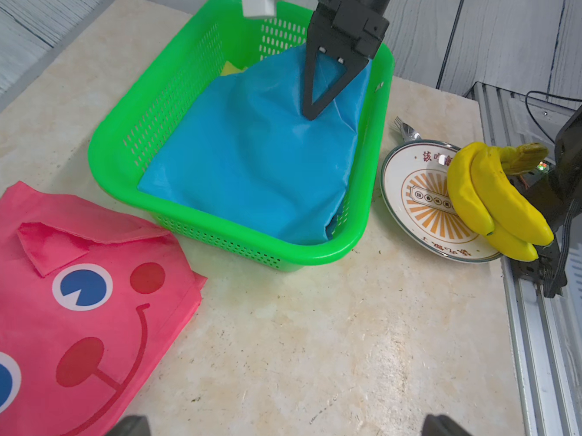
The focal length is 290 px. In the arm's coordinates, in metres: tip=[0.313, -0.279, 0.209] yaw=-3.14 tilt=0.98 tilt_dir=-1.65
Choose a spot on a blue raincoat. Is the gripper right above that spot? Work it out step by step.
Blue raincoat: at (256, 163)
Going straight down, the gripper lands at: (250, 426)
Gap right in the picture ≈ -0.006 m (measured in the arm's xy plane; from this camera angle, the point appears right of the landing spot)
Gap up in the picture ≈ 0.237 m
Picture right, in the arm's axes = (cos(yaw), sin(yaw)) = (cos(-3.14), sin(-3.14)) = (-1.000, -0.002)
Picture up, in the arm's axes = (-sin(yaw), cos(yaw)) = (0.002, -1.000)
Move = gap right × picture right + gap up × picture up = -0.006 × (-1.000, -0.002) + 0.237 × (0.002, -1.000) = (0.006, -0.237) m
New position = tip + move = (0.313, -0.279) + (0.006, -0.237) = (0.319, -0.516) m
Length of the move = √(0.006² + (-0.237)²) = 0.237 m
Lined up (within 0.02 m)? 0.237 ≥ 0.02, so no
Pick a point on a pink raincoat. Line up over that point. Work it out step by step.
Pink raincoat: at (8, 334)
Going straight down, the gripper lands at: (250, 426)
Gap right in the picture ≈ -0.216 m
Gap up in the picture ≈ 0.065 m
Picture right, in the arm's axes = (cos(yaw), sin(yaw)) = (cos(-3.14), sin(-3.14)) = (-1.000, -0.002)
Picture up, in the arm's axes = (-sin(yaw), cos(yaw)) = (0.002, -1.000)
Move = gap right × picture right + gap up × picture up = -0.216 × (-1.000, -0.002) + 0.065 × (0.002, -1.000) = (0.216, -0.065) m
New position = tip + move = (0.313, -0.279) + (0.216, -0.065) = (0.529, -0.344) m
Length of the move = √(0.216² + (-0.065)²) = 0.226 m
Lined up already (within 0.02 m)? 0.226 ≥ 0.02, so no
